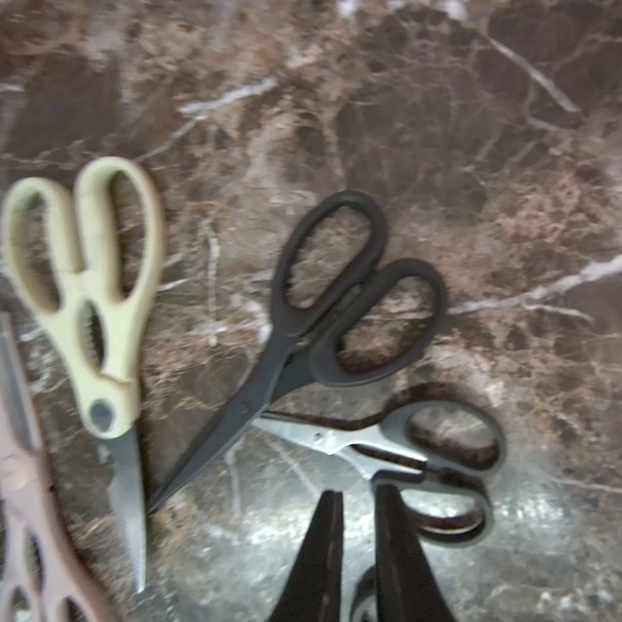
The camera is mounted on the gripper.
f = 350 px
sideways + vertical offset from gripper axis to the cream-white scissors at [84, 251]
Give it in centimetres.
Left by 12.7 cm, up by 3.8 cm

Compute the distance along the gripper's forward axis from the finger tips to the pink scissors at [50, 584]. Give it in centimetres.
4.1 cm

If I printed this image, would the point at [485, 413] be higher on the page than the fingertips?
Yes

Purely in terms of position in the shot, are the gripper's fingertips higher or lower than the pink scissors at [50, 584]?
Higher

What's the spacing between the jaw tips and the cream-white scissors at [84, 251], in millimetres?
163 mm

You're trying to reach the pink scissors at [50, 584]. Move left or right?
Left

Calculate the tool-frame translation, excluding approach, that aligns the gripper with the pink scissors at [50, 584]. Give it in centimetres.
Left by 16.1 cm, down by 11.6 cm

